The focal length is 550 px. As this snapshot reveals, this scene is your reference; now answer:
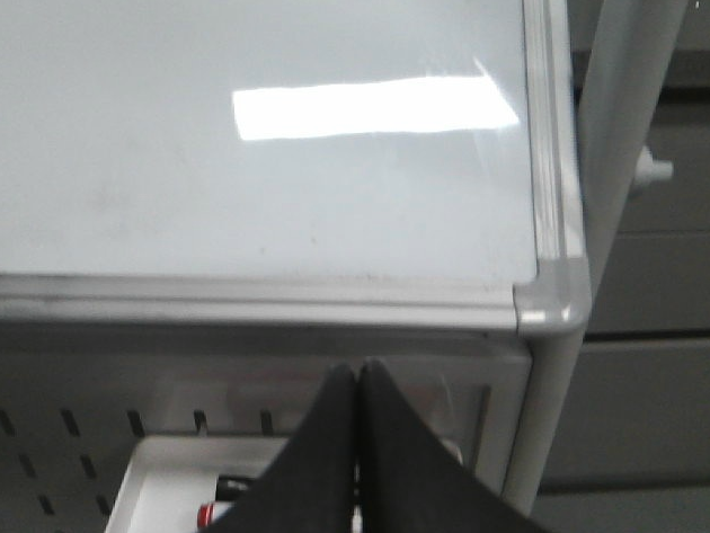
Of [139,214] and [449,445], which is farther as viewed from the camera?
[449,445]

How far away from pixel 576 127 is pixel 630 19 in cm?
5.5

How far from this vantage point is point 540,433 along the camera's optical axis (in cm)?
32.5

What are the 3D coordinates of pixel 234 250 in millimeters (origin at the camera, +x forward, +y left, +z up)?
(237, 52, 7)

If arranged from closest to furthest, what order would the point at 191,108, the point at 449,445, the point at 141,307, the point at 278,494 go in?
the point at 278,494 < the point at 141,307 < the point at 191,108 < the point at 449,445

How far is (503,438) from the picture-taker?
33.8cm

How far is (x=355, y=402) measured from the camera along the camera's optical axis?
0.309 feet

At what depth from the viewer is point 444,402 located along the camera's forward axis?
0.327m

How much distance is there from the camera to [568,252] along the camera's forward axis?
23.4 centimetres

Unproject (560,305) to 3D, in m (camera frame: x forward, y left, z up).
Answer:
(0.230, -0.086, -0.016)

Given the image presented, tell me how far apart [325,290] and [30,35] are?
7.01 inches

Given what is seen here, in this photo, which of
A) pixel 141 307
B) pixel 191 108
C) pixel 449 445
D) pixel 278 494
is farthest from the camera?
pixel 449 445

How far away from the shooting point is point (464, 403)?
32.5 centimetres

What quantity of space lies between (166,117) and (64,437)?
0.222 meters

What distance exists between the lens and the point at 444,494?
68mm

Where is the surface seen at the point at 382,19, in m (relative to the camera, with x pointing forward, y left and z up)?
(0.261, -0.013, 0.117)

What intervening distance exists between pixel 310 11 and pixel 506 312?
166mm

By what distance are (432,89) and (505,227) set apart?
0.239 ft

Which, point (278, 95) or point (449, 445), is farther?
point (449, 445)

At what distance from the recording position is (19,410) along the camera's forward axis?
333 mm

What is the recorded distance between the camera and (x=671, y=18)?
190mm

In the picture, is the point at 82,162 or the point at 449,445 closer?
the point at 82,162

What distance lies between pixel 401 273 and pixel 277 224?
5.8 centimetres
